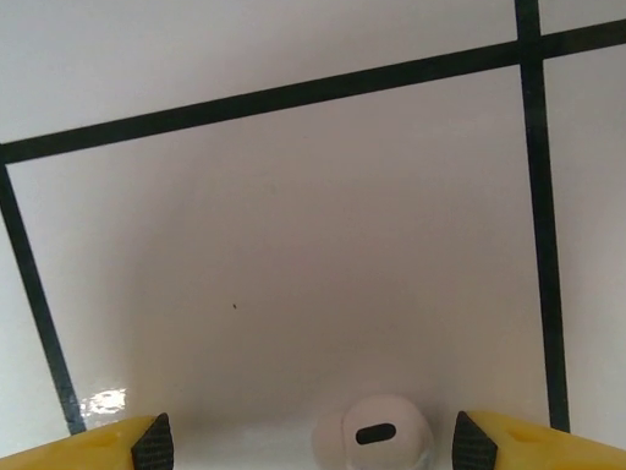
**Gripper needs to go left or right to reach the white earbud @ (x=380, y=440)?**
Right

